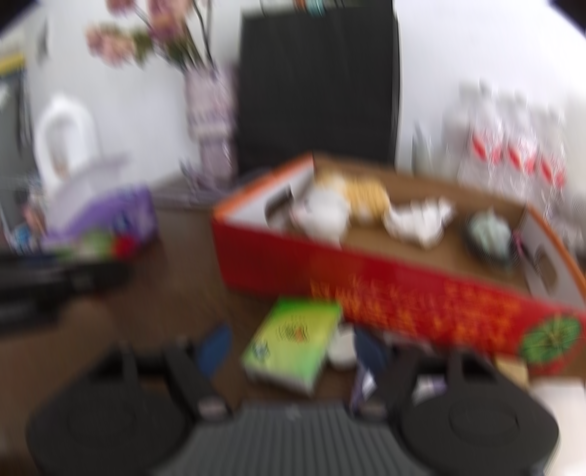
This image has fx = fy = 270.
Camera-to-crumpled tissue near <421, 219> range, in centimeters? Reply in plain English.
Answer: The crumpled tissue near <421, 219> has a depth from the camera of 29.4 centimetres.
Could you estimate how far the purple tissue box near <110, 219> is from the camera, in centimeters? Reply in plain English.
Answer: The purple tissue box near <110, 219> is at a depth of 24.6 centimetres.
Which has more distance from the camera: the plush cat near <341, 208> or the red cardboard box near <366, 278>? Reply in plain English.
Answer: Of the red cardboard box near <366, 278> and the plush cat near <341, 208>, the one farther from the camera is the plush cat.
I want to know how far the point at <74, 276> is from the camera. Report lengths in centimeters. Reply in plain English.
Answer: The distance between the lens and the point at <74, 276> is 9.4 centimetres.
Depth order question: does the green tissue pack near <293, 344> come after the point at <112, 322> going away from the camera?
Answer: Nope.
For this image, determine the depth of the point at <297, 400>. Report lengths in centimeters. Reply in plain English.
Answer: In camera coordinates, the point at <297, 400> has a depth of 15.8 centimetres.
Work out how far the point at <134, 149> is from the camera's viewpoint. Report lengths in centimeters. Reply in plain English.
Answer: The distance from the camera to the point at <134, 149> comes out to 71.0 centimetres.
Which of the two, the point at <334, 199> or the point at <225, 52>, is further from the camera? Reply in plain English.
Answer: As for the point at <334, 199> and the point at <225, 52>, the farther away is the point at <225, 52>.
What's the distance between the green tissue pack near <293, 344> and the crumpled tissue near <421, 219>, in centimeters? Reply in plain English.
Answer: The green tissue pack near <293, 344> and the crumpled tissue near <421, 219> sit about 22.3 centimetres from each other.
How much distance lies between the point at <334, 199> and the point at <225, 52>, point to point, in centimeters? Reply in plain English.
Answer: Going straight from the point at <334, 199> to the point at <225, 52> covers 44.3 centimetres.
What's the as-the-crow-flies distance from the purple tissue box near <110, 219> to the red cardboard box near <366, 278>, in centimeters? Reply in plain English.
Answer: The segment joining the purple tissue box near <110, 219> and the red cardboard box near <366, 278> has a length of 26.5 centimetres.
